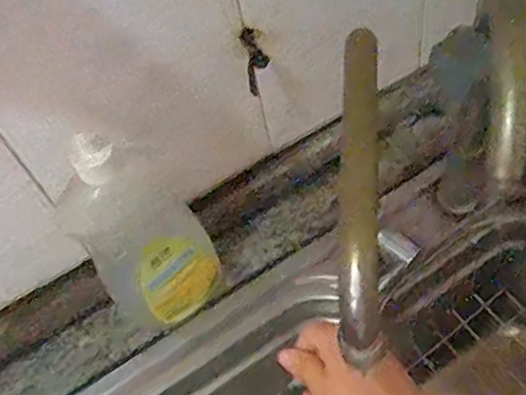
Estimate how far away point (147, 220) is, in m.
0.438
